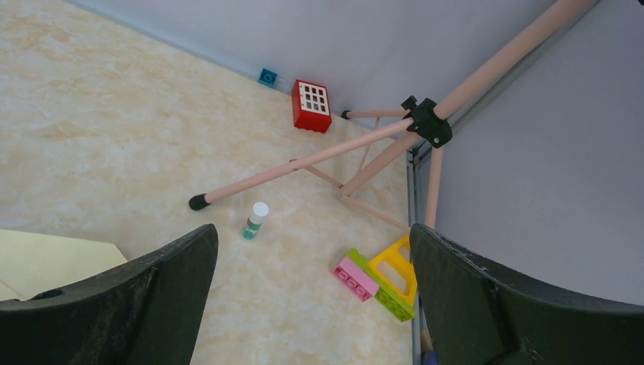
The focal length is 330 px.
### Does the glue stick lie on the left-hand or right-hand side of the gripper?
left

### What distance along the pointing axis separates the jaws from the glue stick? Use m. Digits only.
0.154

